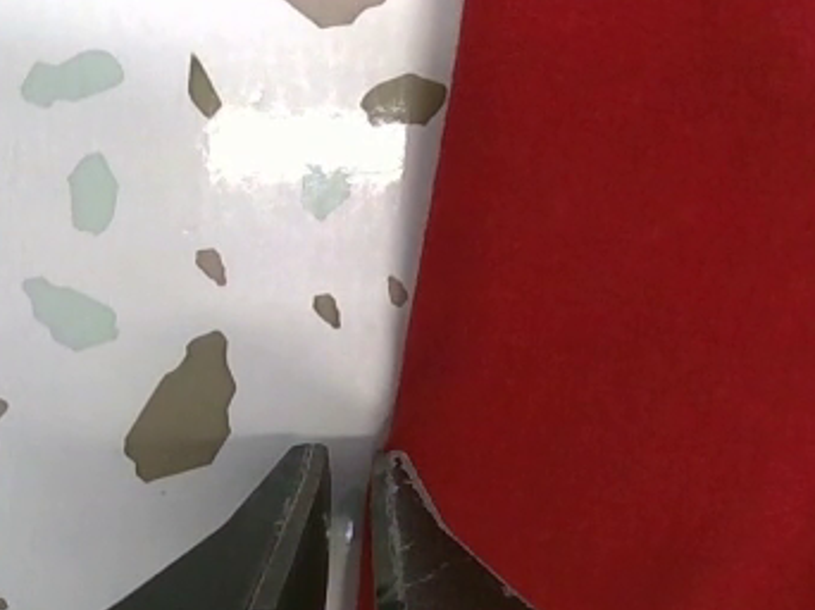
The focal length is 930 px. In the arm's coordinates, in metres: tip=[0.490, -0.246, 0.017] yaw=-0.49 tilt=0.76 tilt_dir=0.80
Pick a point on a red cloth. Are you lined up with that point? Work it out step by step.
Red cloth: at (778, 344)
Where the gripper would land, going straight down: (341, 459)
Gap right in the picture ≈ 0.079 m
Gap up in the picture ≈ 0.017 m
Picture right, in the arm's axes = (cos(yaw), sin(yaw)) = (cos(-0.49), sin(-0.49)) = (0.882, -0.471)
Picture up, in the arm's axes = (-sin(yaw), cos(yaw)) = (0.471, 0.882)
Move = gap right · picture right + gap up · picture up = 0.079 · (0.882, -0.471) + 0.017 · (0.471, 0.882) = (0.078, -0.022) m
New position = tip + move = (0.490, -0.246) + (0.078, -0.022) = (0.568, -0.268) m
Length of the move = √(0.078² + (-0.022)²) = 0.081 m
Lined up (within 0.02 m)? 0.081 ≥ 0.02, so no
